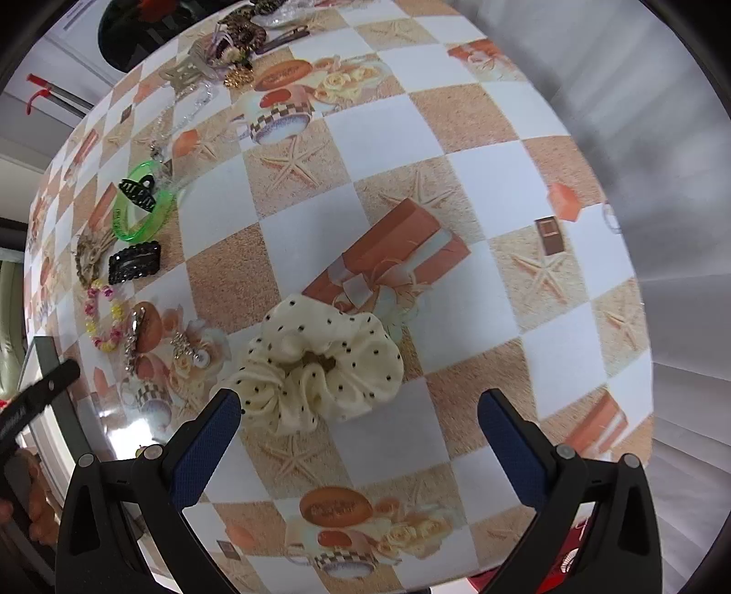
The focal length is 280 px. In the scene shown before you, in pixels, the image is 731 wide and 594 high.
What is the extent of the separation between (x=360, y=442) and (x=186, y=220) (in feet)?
0.667

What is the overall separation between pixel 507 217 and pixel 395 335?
0.107 metres

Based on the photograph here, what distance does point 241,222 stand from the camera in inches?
6.86

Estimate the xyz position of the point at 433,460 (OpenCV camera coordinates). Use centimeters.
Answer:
(4.9, 9.7, 16.1)

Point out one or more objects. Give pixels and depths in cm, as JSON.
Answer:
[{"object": "counter", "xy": [480, 151], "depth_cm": 15.9}, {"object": "dotted cream scrunchie", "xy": [320, 366], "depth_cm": 14.2}]

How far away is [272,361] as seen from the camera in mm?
135

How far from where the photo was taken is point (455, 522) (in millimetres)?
157

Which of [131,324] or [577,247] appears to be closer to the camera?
[577,247]

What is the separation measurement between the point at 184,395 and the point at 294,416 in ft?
0.350

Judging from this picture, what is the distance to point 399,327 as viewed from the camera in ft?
0.538

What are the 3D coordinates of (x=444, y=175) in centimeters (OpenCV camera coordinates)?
(5.6, -8.9, 16.2)

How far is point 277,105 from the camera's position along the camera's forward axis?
0.567 feet

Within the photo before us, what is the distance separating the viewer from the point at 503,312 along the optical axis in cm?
15.8

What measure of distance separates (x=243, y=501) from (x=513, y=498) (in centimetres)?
20.9

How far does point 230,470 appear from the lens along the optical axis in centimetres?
17.4

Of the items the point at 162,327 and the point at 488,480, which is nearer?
the point at 488,480

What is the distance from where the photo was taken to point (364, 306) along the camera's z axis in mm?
166
